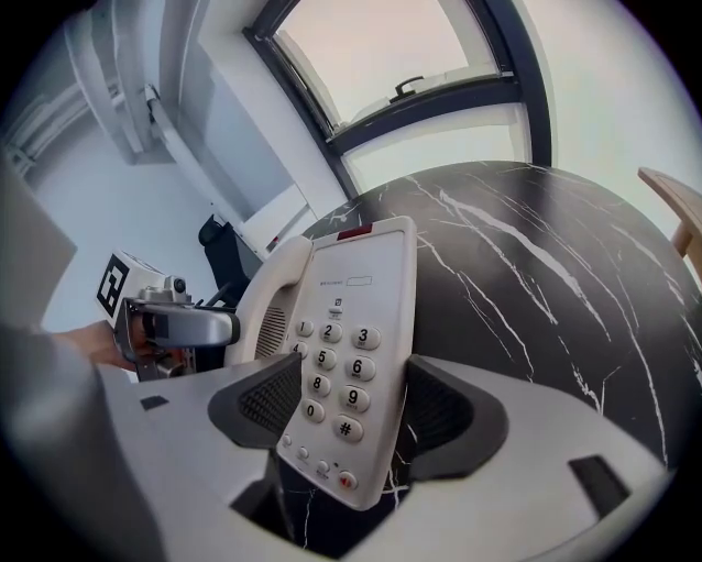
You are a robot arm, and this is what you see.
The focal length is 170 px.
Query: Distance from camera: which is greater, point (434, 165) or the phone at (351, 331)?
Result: point (434, 165)
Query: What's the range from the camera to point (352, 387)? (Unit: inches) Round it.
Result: about 4 inches
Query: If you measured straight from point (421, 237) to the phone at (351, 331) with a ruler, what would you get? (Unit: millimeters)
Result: about 171 millimeters
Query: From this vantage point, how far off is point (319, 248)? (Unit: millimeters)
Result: about 171 millimeters
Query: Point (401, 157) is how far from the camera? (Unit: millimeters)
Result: about 660 millimeters
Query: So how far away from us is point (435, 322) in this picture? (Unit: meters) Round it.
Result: about 0.13 meters
